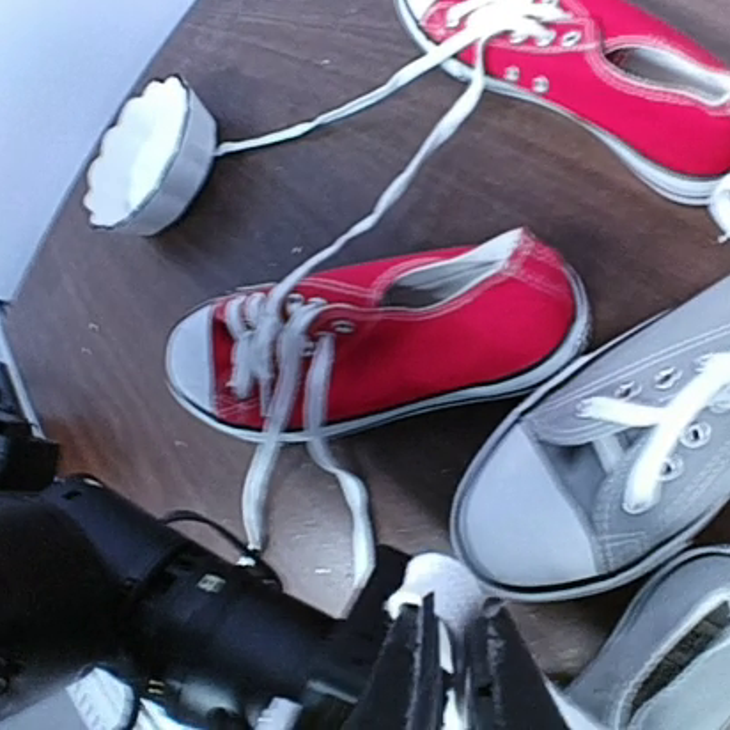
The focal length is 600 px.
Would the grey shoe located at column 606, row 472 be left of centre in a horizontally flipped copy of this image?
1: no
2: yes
2
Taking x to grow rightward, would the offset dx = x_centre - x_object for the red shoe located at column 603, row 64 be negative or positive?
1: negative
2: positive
1
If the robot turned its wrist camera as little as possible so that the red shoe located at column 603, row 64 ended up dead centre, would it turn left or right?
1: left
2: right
2
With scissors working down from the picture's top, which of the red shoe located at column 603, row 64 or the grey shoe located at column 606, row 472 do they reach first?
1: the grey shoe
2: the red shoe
2
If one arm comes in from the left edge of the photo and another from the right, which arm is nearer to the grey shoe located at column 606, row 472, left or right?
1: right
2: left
1
